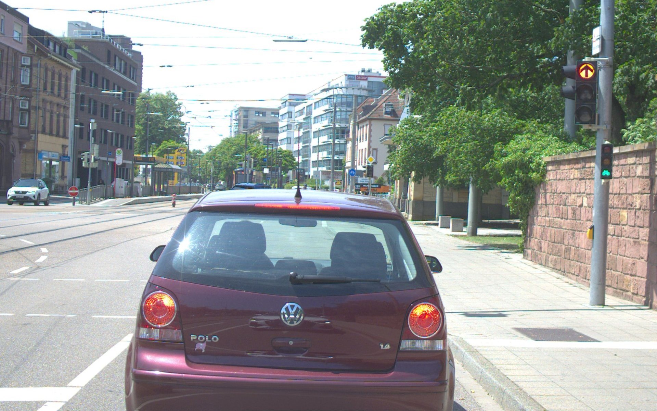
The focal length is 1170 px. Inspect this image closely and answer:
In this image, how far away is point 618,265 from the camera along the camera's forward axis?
17131 mm

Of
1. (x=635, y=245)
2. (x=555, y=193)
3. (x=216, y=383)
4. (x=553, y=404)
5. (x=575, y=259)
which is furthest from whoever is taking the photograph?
(x=555, y=193)

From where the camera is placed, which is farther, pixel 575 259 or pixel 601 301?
pixel 575 259

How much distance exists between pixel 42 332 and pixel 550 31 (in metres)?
18.2

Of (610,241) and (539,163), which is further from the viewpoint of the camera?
(539,163)

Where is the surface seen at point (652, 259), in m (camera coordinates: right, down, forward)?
(4.28, 0.75, 15.41)

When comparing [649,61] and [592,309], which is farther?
[649,61]

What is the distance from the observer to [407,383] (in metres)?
5.37

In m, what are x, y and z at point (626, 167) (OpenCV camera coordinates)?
(4.33, -0.48, 16.88)

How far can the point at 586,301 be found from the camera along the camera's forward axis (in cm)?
1609

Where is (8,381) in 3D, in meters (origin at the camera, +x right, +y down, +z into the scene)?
(-2.34, 1.31, 8.62)

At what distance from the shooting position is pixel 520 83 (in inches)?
1313

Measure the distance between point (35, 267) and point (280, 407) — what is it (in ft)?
50.0

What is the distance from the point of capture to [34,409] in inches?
299

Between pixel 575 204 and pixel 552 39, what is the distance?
26.0 feet

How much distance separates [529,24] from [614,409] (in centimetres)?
1922

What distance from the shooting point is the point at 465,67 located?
1191 inches

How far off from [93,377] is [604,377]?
12.9ft

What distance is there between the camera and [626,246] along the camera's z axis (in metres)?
16.7

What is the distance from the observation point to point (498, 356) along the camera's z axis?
10231mm

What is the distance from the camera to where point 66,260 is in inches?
864

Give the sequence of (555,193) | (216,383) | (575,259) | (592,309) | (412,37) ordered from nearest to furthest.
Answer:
1. (216,383)
2. (592,309)
3. (575,259)
4. (555,193)
5. (412,37)

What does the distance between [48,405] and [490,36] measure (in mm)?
20990
